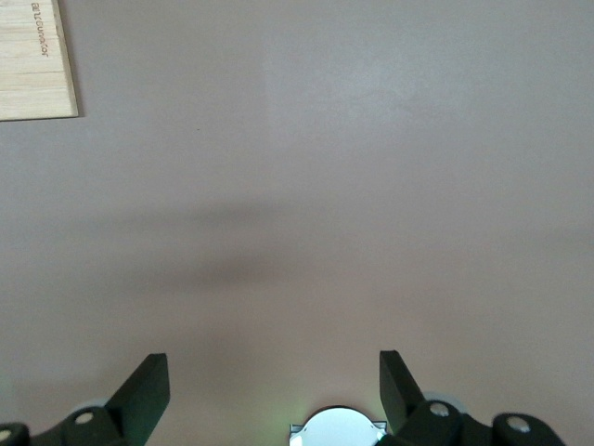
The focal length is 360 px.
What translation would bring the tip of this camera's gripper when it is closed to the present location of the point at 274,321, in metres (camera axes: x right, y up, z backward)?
(-0.033, -0.112, -0.471)

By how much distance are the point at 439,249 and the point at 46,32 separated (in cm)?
68.4

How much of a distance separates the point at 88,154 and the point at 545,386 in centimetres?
89.7

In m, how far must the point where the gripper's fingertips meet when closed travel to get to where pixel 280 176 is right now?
0.435

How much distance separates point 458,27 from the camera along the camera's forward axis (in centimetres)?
52.3

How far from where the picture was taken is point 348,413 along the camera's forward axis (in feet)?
2.168

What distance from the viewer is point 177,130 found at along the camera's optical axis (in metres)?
0.562

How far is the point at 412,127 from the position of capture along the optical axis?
1.826 ft

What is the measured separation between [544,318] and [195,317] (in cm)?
61.5

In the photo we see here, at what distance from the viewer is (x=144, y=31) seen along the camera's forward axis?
0.530 m

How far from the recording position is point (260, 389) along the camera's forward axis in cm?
66.6

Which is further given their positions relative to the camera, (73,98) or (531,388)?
(531,388)

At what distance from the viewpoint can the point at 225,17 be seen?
0.524 metres

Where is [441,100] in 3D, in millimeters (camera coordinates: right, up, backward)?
(217, 189, -547)

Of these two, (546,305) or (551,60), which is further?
(546,305)

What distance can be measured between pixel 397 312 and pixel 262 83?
1.448 feet

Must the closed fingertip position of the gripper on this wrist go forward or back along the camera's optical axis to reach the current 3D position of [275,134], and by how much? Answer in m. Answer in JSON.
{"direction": "forward", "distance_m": 0.398}

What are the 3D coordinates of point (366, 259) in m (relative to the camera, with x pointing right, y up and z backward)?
(0.113, -0.059, -0.606)

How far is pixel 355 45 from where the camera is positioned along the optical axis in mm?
530

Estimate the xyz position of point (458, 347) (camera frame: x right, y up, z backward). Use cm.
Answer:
(28.5, -22.2, -64.1)

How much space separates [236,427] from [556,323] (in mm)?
617

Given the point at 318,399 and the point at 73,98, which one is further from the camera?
the point at 318,399

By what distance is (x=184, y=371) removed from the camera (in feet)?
2.163

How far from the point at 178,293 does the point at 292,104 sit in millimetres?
371

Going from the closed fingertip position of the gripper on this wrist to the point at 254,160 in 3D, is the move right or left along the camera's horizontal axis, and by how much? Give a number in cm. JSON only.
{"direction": "left", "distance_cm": 6.0}
